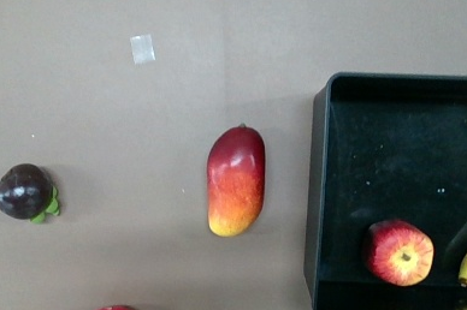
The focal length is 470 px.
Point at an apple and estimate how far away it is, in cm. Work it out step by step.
Location: (397, 252)
Edge pixels: (388, 281), (407, 223)
Span in the image = √((407 - 388)² + (281 - 223)²) = 61 px
Actual span ≈ 6.4 cm
Distance from the camera = focal length · actual span / span in the image = 470 · 6.4 / 61 = 49.3 cm
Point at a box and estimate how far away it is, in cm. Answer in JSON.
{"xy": [400, 151], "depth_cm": 52.6}
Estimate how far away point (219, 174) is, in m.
0.484
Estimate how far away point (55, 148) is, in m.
0.543
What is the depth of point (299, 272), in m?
0.549
